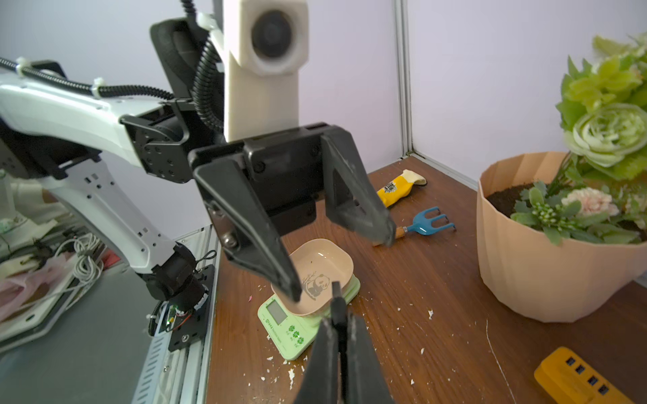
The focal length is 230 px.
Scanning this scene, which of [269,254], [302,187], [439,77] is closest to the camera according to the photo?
[269,254]

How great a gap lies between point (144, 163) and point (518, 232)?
43.5cm

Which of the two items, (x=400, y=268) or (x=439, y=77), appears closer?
(x=400, y=268)

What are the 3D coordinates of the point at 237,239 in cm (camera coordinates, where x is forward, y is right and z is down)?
(14.7, -6.3, 2.2)

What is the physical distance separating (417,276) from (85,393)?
26.58 inches

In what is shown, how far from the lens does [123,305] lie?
59.0 cm

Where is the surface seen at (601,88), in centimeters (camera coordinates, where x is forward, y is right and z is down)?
(20.4, 24.2, -9.8)

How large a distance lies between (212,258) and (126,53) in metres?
0.496

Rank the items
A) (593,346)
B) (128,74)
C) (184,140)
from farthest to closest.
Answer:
(128,74) → (593,346) → (184,140)

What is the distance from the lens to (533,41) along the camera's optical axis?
0.401 metres

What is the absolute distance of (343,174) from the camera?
15.1 cm

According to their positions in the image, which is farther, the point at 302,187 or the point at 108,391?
the point at 108,391

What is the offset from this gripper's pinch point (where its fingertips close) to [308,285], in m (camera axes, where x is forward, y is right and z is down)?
(0.364, -0.052, 0.105)

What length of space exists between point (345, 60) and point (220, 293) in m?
0.691

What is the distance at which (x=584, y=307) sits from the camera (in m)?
0.309

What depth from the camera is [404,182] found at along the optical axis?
25.83 inches

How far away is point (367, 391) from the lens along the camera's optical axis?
57mm

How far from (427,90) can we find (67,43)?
866 millimetres

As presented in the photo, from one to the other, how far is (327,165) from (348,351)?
4.72 inches

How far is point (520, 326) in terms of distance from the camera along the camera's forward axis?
348 mm

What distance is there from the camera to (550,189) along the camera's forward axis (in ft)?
1.004

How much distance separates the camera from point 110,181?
1.229ft

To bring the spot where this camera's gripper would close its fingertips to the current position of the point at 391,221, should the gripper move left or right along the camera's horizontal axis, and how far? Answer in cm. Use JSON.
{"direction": "right", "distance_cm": 3.2}

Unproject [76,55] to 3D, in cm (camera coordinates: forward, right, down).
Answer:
(48.1, -54.7, -29.3)

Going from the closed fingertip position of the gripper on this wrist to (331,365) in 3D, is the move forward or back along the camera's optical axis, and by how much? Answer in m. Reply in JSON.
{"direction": "back", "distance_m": 0.025}

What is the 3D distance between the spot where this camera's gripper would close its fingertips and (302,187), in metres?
0.104

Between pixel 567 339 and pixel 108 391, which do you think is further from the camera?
pixel 108 391
